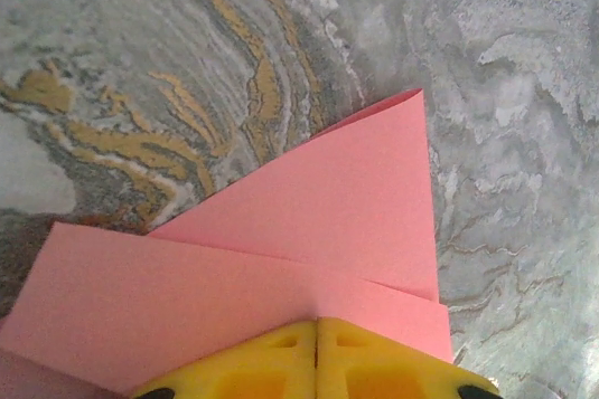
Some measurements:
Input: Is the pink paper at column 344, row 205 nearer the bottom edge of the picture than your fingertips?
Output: No.
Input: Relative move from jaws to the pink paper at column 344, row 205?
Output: The pink paper at column 344, row 205 is 0.2 inches to the right, 1.2 inches up and 0.3 inches forward.
